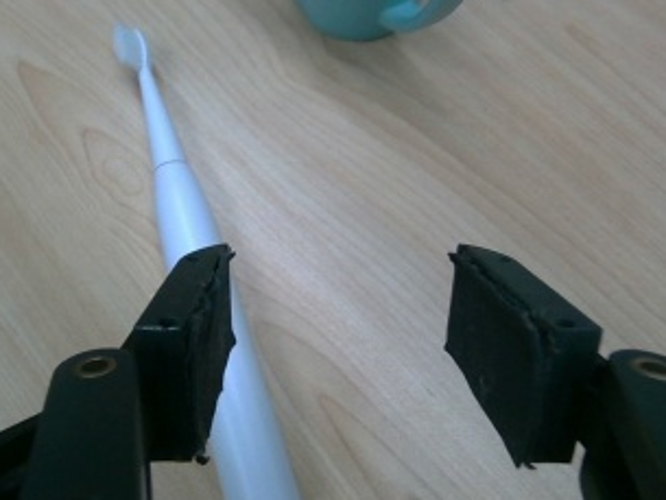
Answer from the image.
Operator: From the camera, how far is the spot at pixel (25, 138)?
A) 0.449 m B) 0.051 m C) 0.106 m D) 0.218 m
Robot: D
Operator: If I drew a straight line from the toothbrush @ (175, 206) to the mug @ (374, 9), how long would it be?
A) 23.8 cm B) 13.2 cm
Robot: B
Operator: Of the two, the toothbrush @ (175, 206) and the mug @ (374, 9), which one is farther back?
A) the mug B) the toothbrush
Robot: A
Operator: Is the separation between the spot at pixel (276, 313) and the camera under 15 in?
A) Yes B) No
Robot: A
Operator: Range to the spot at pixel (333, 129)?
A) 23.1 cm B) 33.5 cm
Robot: A
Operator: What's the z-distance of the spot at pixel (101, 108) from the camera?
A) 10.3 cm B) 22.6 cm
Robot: B
